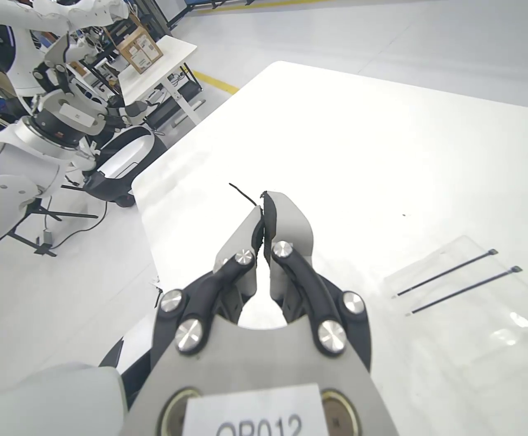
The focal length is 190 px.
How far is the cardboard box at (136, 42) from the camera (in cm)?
126.9
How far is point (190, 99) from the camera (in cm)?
217.0
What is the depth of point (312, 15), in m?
1.901
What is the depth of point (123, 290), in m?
1.311
